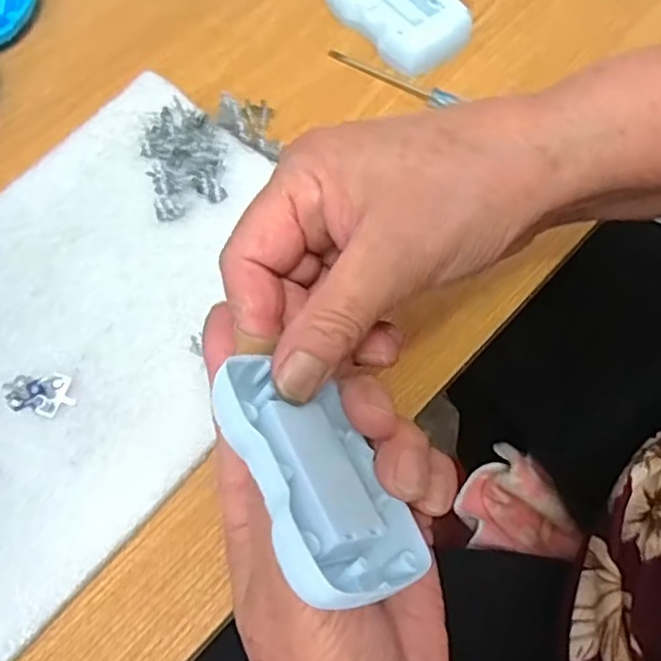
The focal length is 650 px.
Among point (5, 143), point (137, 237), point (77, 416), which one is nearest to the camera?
point (77, 416)

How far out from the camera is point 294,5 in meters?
0.440

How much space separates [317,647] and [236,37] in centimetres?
36.8

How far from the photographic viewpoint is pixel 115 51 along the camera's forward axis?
0.416 meters

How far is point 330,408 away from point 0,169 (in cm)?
26.2

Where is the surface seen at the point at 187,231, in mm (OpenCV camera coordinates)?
(-74, -50, 342)

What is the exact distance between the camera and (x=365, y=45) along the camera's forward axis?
415mm

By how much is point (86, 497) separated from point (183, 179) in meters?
0.171

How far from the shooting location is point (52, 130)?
38.5 cm

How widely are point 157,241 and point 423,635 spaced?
0.229 m

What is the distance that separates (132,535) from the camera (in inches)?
10.88

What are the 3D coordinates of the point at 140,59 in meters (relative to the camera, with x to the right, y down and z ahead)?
(-0.116, -0.163, 0.411)

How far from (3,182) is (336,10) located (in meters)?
0.222

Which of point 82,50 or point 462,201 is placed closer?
point 462,201

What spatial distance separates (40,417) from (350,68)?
0.872 ft

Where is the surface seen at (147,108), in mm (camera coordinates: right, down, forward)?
(-104, -124, 379)

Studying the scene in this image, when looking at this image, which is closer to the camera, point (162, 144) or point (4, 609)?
point (4, 609)

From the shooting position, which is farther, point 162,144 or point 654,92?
point 162,144

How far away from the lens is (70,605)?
26.3 cm

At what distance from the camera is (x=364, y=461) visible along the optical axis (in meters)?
0.224

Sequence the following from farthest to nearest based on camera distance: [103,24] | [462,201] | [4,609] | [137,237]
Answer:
[103,24] → [137,237] → [4,609] → [462,201]

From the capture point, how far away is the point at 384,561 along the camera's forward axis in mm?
207

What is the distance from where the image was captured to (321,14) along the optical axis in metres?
0.435
